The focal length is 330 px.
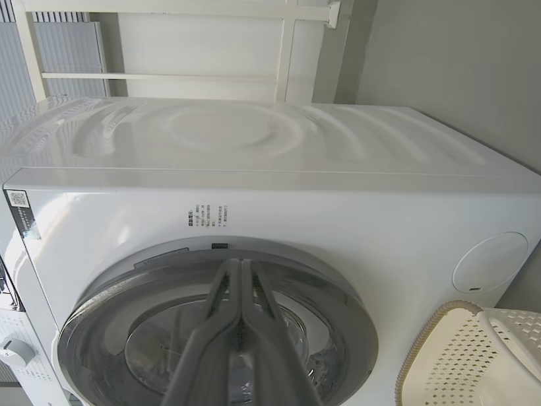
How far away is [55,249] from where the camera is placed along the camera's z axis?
35.0 cm

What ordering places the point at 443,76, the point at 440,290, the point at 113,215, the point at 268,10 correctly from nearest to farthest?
the point at 113,215
the point at 440,290
the point at 443,76
the point at 268,10

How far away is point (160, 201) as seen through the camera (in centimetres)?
33.8

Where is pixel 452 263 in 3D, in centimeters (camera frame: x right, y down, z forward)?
(23.7, 8.0, 44.2)

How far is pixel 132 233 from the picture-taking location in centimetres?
34.6

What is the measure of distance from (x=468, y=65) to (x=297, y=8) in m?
0.555

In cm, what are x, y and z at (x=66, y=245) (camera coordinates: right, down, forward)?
(-23.9, 5.1, 35.0)

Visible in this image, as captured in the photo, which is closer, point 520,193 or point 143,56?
point 520,193

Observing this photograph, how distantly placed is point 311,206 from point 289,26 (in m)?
0.820

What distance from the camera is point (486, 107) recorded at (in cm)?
57.0

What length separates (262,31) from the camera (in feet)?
3.327

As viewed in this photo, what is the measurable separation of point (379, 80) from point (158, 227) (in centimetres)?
80.2

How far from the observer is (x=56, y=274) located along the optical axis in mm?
365

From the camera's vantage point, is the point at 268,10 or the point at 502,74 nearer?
the point at 502,74

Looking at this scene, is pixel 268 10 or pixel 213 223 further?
pixel 268 10

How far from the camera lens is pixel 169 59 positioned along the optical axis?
101.2cm

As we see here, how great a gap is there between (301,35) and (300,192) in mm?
874

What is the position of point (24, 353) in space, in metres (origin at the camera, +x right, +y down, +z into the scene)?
(-0.355, 0.219, 0.412)

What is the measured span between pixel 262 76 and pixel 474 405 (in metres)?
0.994

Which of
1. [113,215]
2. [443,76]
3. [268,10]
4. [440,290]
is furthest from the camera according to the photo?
[268,10]

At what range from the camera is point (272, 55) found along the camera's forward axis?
105.5cm

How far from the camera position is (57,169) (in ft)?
1.094

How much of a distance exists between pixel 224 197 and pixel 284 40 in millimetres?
821
